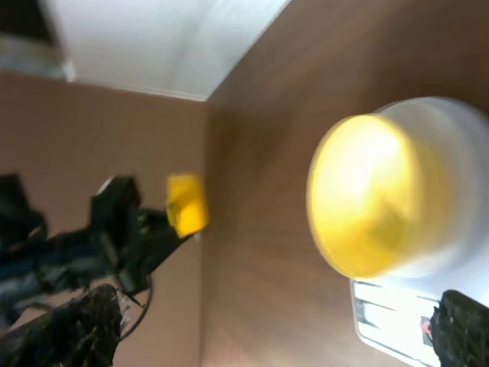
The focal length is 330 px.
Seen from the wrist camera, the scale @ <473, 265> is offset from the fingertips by one hundred twenty-nine millimetres right.
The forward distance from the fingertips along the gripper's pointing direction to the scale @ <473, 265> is one hundred nine millimetres.
